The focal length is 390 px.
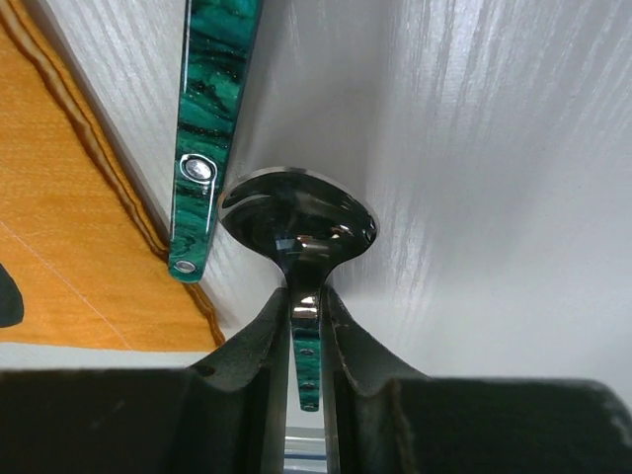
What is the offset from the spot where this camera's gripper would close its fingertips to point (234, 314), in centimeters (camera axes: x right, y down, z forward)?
(-3.1, 1.2, 1.7)

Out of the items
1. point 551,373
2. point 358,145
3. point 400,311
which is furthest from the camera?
point 551,373

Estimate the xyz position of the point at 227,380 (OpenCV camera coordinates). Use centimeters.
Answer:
(-1.5, 2.4, 6.6)

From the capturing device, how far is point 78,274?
141 mm

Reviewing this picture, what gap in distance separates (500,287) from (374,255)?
4.9cm

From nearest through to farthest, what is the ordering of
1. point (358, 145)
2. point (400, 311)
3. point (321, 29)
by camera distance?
point (321, 29), point (358, 145), point (400, 311)

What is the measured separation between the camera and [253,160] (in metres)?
0.10

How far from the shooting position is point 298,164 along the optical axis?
0.10 meters

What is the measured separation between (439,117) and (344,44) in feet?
0.09

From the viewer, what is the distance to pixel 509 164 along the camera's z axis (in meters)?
0.10

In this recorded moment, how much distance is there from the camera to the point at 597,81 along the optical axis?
78mm

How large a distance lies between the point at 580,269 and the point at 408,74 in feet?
0.31

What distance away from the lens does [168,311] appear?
0.517 ft

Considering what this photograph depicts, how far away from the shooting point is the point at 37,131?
94 mm

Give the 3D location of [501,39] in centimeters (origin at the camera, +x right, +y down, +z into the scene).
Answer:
(3.6, -3.9, 7.4)

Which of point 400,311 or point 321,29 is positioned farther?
point 400,311

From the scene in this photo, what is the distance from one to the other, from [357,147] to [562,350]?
14.7 centimetres

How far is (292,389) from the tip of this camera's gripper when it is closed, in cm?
11.5

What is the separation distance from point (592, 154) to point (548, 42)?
3.3cm

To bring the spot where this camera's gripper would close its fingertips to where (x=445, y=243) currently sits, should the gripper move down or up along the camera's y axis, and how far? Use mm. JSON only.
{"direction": "up", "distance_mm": 19}

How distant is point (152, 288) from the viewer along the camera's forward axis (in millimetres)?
146

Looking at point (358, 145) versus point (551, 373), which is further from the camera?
point (551, 373)

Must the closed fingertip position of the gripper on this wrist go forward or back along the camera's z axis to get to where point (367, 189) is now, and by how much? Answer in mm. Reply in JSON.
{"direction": "back", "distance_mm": 44}

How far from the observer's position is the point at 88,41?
7.9 centimetres

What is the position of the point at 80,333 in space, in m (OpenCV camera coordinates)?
(-0.109, 0.043, 0.178)

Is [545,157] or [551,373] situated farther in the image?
[551,373]
